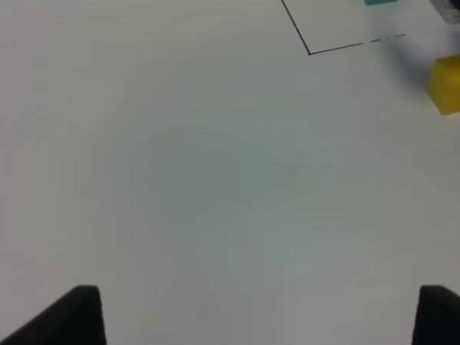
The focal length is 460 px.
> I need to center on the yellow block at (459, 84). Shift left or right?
Right for the yellow block at (459, 84).
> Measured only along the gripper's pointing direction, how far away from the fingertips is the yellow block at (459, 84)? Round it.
That'd be 34cm.
